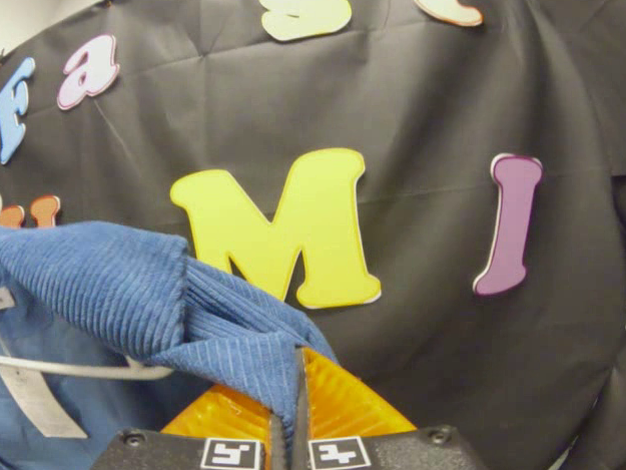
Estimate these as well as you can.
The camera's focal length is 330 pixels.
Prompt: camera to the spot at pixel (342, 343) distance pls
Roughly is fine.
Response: ~57cm.

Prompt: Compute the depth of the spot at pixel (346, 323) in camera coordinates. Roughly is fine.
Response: ~57cm.

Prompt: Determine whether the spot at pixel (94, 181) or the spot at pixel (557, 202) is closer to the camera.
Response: The spot at pixel (557, 202).

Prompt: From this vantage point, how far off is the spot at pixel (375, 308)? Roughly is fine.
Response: ~56cm.

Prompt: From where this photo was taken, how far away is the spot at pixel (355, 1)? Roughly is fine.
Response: ~52cm.

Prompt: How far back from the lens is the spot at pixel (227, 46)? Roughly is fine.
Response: ~55cm.

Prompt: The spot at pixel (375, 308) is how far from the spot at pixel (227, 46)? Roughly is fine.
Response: ~67cm.

